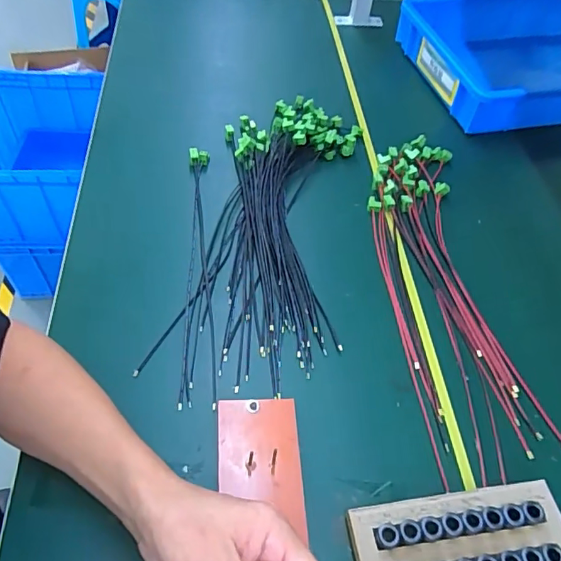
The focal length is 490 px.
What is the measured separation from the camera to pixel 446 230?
0.631 meters

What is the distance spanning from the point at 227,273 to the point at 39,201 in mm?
667

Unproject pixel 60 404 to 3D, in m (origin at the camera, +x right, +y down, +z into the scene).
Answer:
(-0.172, 0.097, 0.368)

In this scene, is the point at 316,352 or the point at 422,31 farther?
the point at 422,31

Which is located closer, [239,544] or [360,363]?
[239,544]

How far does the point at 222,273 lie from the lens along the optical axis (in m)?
0.544

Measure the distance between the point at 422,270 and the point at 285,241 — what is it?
166 millimetres

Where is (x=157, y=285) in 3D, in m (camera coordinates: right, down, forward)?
(-0.229, 0.011, 0.890)

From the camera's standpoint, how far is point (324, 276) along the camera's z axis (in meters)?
0.553

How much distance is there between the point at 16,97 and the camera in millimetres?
1135

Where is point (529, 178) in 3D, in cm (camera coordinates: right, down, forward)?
(32.6, -13.3, 66.3)

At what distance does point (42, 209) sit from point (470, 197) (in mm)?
849

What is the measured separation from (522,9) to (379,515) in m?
0.913

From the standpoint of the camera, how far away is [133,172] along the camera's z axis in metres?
0.788

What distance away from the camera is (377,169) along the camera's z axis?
2.176 ft

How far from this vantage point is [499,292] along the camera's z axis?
583 mm

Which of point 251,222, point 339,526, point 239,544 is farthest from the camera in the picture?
point 251,222

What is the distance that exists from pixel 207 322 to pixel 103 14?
1991mm

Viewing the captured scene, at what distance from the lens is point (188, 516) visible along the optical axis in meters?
0.301

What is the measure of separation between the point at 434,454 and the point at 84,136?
3.682ft

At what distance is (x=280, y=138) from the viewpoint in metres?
0.662

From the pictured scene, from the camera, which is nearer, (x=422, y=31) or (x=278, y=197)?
(x=278, y=197)

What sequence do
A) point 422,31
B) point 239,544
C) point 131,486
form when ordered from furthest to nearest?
point 422,31 > point 131,486 > point 239,544
